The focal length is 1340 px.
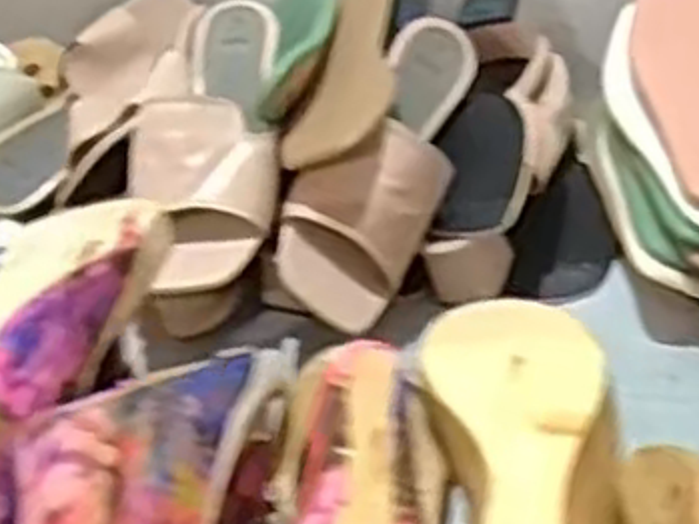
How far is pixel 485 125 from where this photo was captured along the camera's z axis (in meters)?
0.932

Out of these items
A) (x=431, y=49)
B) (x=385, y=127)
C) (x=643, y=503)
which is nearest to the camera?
(x=643, y=503)

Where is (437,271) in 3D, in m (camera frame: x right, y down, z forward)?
(0.060, 0.006, 0.907)

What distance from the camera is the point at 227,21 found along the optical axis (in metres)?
0.977

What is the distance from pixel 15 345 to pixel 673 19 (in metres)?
0.583

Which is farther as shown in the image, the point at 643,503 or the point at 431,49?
the point at 431,49

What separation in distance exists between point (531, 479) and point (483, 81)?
1.780 ft

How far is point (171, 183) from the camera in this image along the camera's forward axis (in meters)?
0.875

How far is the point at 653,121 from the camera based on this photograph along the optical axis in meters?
0.919

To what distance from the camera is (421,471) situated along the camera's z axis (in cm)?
62.2

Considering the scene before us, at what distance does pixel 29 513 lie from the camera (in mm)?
512

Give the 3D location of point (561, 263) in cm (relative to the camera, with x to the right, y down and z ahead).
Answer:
(15.1, 0.1, 95.1)

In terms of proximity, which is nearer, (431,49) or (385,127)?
(385,127)

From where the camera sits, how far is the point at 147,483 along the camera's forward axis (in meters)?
0.529

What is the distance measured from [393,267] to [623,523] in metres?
0.311

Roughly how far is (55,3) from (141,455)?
0.670 metres

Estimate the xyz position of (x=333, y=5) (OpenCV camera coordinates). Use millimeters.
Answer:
(-12, -190, 993)

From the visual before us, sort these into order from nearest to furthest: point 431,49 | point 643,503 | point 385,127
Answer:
point 643,503 < point 385,127 < point 431,49

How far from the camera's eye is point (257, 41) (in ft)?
3.212

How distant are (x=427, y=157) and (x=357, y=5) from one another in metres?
0.174

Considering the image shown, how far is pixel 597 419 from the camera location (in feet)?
1.782

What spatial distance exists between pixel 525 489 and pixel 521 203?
15.79 inches
